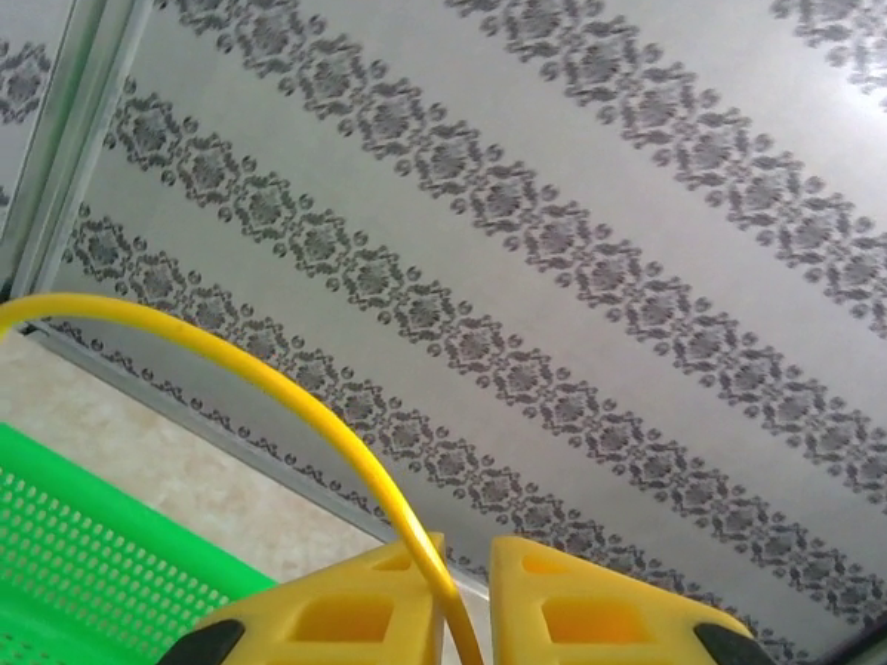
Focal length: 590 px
Aiming the tool tip at the green basket at (104, 581) without moving forward requires 22.3 centimetres left and 21.1 centimetres down.
The green basket at (104, 581) appears at a camera distance of 35.4 centimetres.
